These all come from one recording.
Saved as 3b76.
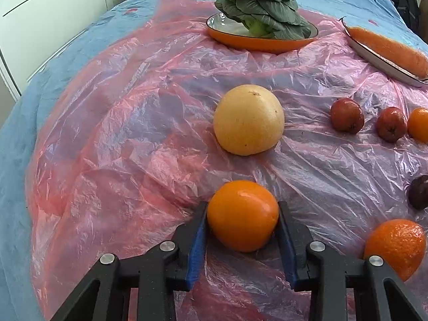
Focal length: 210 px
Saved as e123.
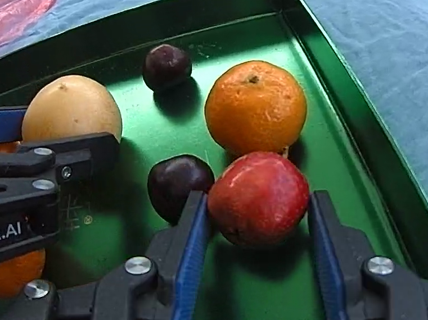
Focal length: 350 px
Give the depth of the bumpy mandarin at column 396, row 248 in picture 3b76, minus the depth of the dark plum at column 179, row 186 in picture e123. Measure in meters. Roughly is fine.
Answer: -0.05 m
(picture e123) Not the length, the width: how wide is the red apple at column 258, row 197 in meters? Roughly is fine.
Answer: 0.03 m
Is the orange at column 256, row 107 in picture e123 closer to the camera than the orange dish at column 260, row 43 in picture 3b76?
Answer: yep
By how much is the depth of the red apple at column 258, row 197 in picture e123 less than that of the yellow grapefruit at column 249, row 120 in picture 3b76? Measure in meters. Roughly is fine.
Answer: 0.02 m
